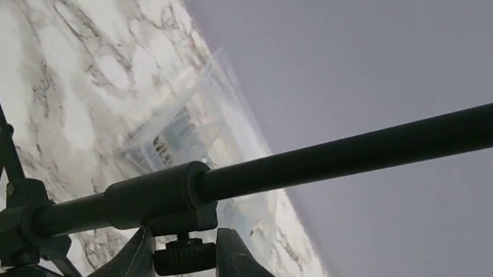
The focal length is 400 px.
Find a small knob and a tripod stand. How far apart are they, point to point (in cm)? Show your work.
Small knob: at (183, 256), depth: about 13.3 cm
Tripod stand: at (337, 155), depth: about 10.7 cm
Offset in the image plane: about 5.3 cm
Depth offset = 13.3 - 10.7 = 2.6 cm
Distance = sqrt(offset in the image plane^2 + depth offset^2) = sqrt(5.3^2 + 2.6^2) = 5.9 cm
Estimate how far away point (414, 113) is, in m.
0.506
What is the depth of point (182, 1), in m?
0.475
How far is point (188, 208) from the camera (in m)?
0.127
